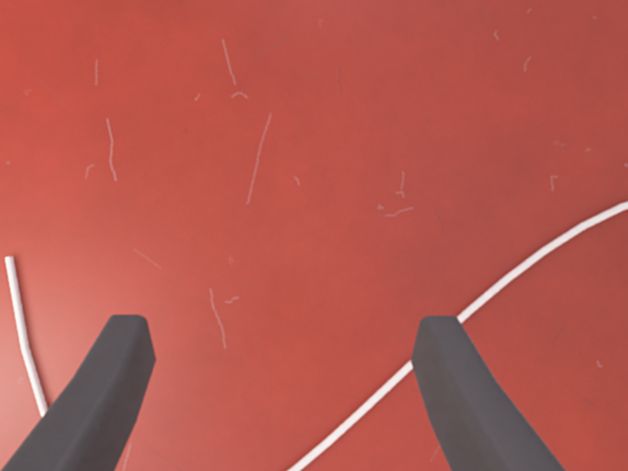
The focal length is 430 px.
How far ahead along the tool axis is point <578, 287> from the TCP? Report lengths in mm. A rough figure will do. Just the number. 93
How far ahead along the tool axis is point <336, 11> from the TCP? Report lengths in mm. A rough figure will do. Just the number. 184
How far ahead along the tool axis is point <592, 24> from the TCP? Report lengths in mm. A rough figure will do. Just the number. 179
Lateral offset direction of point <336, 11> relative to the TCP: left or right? right
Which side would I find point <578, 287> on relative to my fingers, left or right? right
